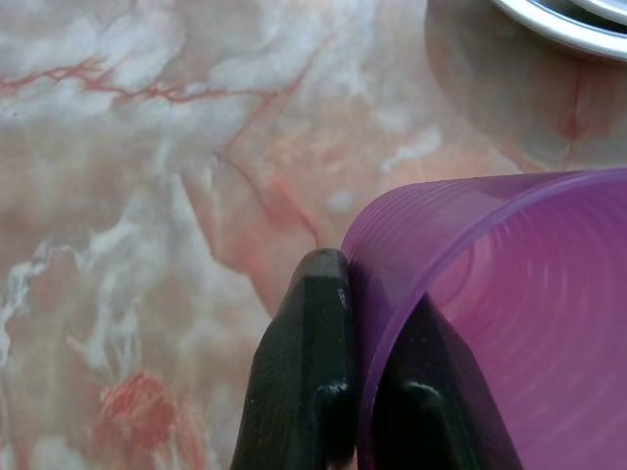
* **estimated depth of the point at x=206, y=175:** 20.5 cm.
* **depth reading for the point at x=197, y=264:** 19.7 cm.
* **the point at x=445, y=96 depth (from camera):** 17.6 cm.
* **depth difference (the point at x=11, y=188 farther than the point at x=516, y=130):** 8.3 cm.
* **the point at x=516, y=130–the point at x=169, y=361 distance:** 18.9 cm.
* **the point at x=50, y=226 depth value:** 23.2 cm.
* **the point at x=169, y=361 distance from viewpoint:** 19.2 cm.
